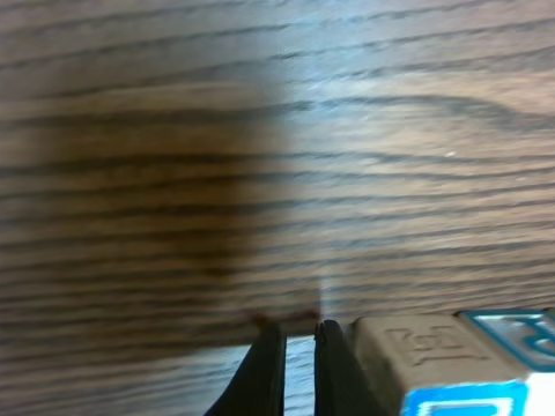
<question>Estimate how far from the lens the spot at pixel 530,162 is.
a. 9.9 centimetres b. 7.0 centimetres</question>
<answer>a</answer>
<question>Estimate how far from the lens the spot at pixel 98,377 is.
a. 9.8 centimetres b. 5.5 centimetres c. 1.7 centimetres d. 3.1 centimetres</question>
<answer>a</answer>
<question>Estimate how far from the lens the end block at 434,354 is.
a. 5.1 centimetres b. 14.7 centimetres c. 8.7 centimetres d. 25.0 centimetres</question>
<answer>c</answer>
